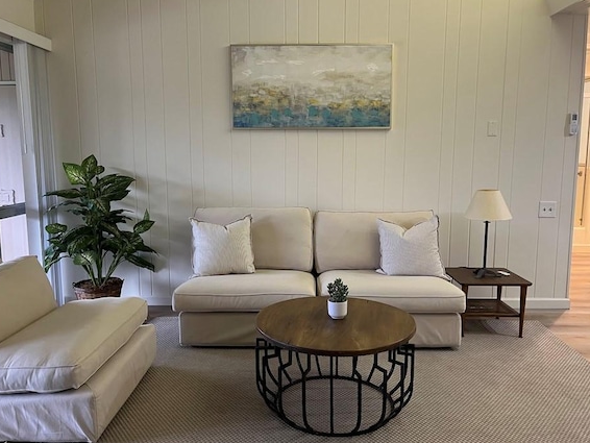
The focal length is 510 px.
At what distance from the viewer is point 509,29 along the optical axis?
395cm

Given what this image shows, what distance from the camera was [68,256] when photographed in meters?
3.92

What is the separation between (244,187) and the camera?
13.6 ft

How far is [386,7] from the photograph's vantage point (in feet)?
12.9

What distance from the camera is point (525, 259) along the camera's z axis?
4176 millimetres

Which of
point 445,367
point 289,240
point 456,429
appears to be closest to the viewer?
point 456,429

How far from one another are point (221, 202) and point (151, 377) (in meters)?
1.67

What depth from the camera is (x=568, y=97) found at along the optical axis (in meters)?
4.01

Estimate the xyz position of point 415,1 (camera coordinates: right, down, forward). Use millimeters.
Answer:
(926, -1695, 3922)

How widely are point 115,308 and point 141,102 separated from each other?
6.47ft

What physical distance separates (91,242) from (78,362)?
1.72m

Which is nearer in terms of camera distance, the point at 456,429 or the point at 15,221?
the point at 456,429

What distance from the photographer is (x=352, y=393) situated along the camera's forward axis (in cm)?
266

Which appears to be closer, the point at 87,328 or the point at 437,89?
the point at 87,328

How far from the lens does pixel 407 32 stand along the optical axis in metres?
3.96

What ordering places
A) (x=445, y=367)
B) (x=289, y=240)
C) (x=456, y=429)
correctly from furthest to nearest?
(x=289, y=240) → (x=445, y=367) → (x=456, y=429)

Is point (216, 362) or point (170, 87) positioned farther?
point (170, 87)

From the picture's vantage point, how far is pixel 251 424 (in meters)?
2.38

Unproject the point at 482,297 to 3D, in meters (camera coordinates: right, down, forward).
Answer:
(1.54, 0.63, 4.20)

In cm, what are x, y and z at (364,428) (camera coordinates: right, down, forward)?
(32, 95, 233)

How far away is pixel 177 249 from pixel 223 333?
1.17m

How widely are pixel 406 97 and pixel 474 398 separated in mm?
2342

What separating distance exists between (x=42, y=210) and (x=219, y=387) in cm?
220
